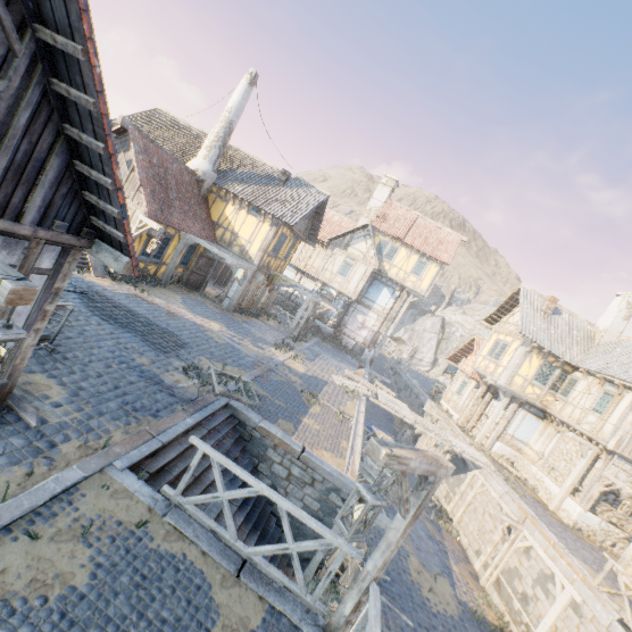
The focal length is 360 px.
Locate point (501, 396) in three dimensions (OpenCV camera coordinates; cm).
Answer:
(1099, 468, 2254)

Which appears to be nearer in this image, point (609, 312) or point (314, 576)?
point (314, 576)

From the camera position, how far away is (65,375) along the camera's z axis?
718 cm

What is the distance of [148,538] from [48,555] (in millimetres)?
1222

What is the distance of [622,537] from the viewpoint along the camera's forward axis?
1786cm

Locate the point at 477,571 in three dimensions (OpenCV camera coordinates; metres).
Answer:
(6.77, 10.69, 16.29)

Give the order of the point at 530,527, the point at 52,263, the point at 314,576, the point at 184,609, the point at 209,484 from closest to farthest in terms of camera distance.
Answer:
the point at 184,609 < the point at 52,263 < the point at 209,484 < the point at 314,576 < the point at 530,527

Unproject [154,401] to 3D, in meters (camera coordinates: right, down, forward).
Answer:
(-3.66, 1.90, 8.10)

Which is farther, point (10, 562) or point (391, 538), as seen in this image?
point (391, 538)

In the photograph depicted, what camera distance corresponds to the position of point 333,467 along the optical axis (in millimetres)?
10083

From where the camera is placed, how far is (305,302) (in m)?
22.5

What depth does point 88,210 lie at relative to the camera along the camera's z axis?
465cm

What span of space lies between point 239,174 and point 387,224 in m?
13.6

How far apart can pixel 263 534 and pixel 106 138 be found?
932 cm

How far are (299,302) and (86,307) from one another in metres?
21.0

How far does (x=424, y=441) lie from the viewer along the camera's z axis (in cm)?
2619

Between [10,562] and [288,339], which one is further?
[288,339]

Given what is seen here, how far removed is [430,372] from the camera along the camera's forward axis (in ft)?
203

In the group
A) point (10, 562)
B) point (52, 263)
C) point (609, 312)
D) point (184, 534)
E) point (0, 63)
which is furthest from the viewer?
point (609, 312)

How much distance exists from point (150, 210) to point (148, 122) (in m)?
12.2

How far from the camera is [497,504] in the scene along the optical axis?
1733cm

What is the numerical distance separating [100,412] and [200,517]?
2893 millimetres

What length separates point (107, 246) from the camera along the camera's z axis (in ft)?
16.4
